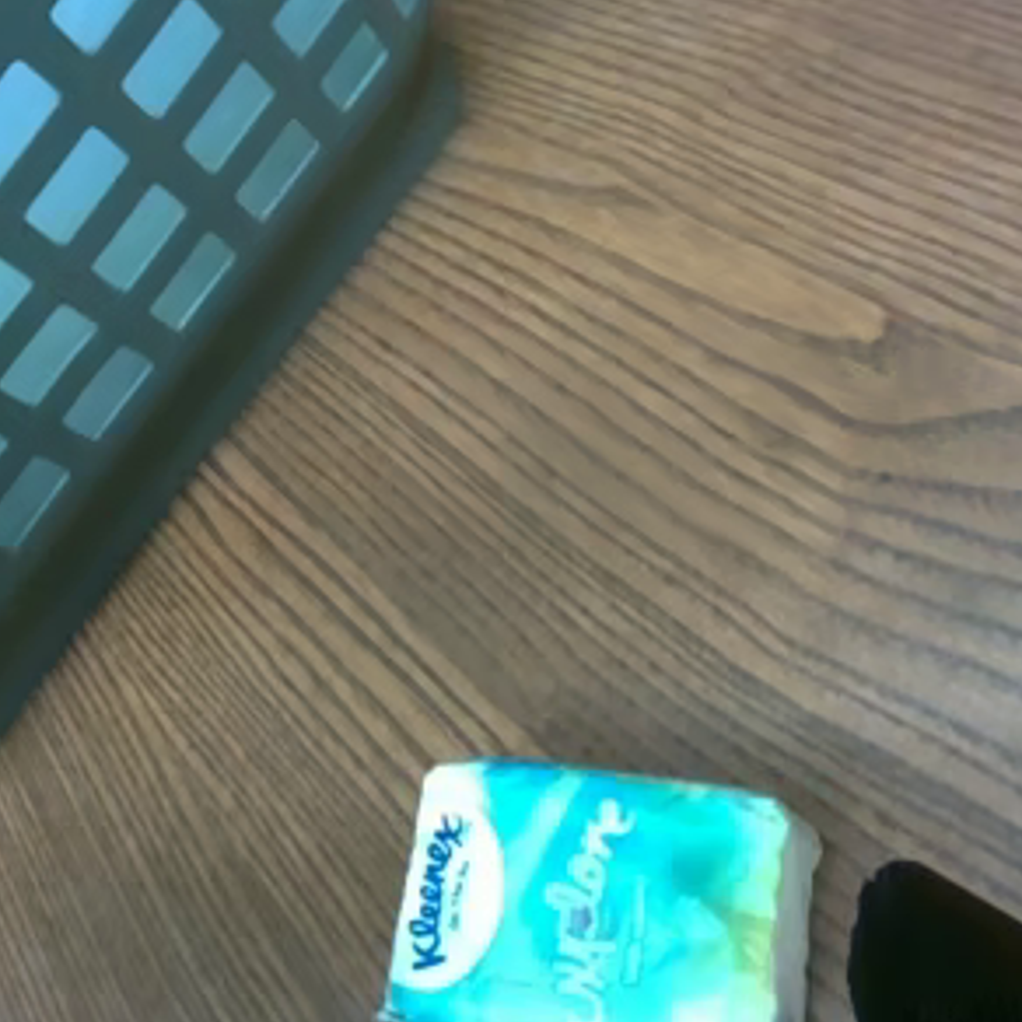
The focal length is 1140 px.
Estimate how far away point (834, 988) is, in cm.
20.3
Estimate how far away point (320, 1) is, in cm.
27.6
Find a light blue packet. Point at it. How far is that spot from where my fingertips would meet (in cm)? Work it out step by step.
Where the fingertips would meet: at (379, 916), depth ~ 9.5 cm
Light blue packet: at (596, 946), depth ~ 19.9 cm
Ahead = object depth - fingertip depth = 19.9 - 9.5 = 10.4 cm
Right of the fingertips ~ 3.8 cm
Down from the fingertips ~ 4.4 cm
Total distance = sqrt(ahead**2 + right**2 + down**2) = sqrt(10.4**2 + 3.8**2 + 4.4**2) = 11.9 cm
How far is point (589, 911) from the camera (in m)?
0.202
